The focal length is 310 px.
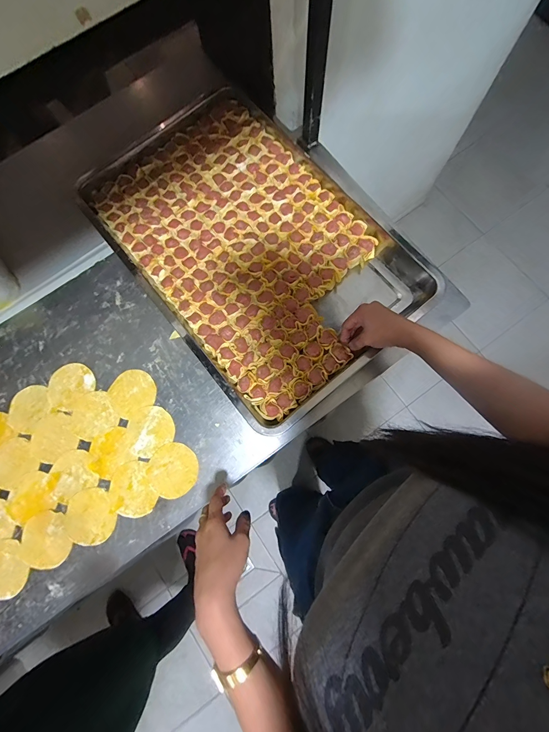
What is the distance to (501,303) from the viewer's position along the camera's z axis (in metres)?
1.34

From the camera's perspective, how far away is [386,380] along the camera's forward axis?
1.33 metres

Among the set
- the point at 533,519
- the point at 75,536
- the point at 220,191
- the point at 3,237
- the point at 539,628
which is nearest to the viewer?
the point at 539,628

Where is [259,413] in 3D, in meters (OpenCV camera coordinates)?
(-0.024, 0.076, 0.501)

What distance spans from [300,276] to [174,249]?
0.23 metres

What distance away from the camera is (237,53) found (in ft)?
1.95

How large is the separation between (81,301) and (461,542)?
65.5 cm

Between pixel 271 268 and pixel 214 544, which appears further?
pixel 271 268

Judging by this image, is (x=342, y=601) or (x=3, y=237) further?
(x=3, y=237)

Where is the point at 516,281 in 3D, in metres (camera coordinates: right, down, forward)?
(1.046, -0.366, 1.362)

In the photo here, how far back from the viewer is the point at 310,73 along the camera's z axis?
51.8cm

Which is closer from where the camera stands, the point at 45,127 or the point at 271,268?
the point at 271,268

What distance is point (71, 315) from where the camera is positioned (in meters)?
0.58

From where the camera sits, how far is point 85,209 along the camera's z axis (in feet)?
1.85

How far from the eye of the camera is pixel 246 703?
29.1 centimetres

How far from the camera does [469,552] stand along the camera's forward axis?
184 millimetres

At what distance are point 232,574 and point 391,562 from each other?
0.677 feet

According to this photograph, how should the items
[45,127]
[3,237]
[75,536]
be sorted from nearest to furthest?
1. [75,536]
2. [3,237]
3. [45,127]

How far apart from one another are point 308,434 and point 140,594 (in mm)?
873

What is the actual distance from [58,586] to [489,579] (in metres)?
0.59

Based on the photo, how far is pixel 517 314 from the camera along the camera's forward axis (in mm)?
1321

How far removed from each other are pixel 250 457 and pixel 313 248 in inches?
14.74

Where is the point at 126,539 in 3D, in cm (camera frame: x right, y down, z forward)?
(-23.2, 27.2, 49.4)
